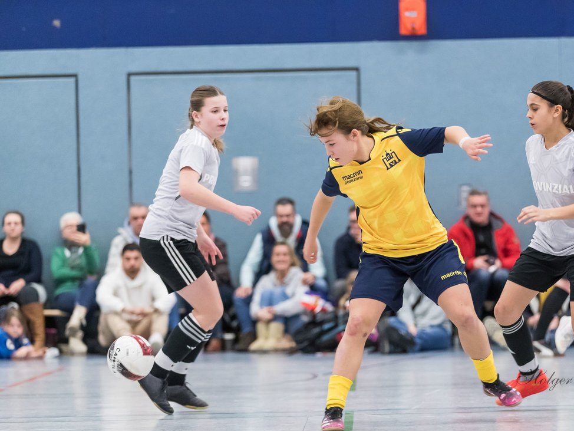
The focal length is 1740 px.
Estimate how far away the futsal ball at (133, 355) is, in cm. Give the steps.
Edge pixels: (107, 357), (154, 357)
Real size ≈ 25.5 cm
Size in the image = 154 - 107 = 47 px
Depth = focal length * real size / size in the image = 1740 * 25.5 / 47 = 944.0 cm
